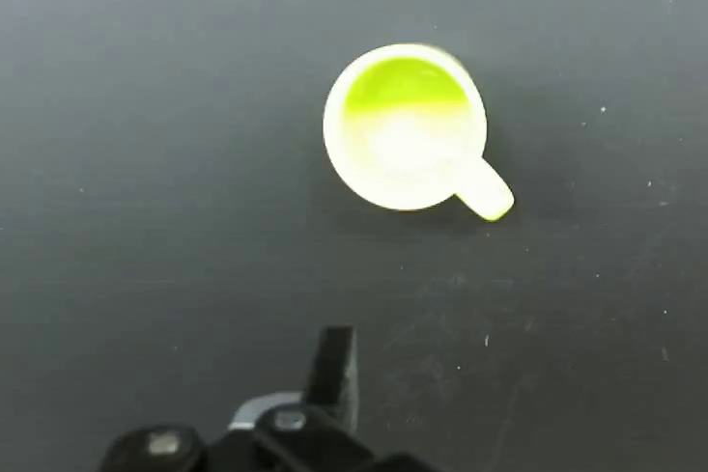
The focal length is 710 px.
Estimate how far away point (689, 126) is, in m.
0.464
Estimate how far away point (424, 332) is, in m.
0.520
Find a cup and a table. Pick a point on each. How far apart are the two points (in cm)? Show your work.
Cup: pixel (405, 127), depth ≈ 46.4 cm
Table: pixel (85, 309), depth ≈ 52.2 cm
Difference in the image plane ≈ 26.6 cm
Depth difference = 52.2 - 46.4 = 5.8 cm
Straight-line distance = sqrt(difference in the image plane^2 + depth difference^2) = sqrt(26.6^2 + 5.8^2) = 27.2 cm
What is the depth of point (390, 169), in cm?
46.0
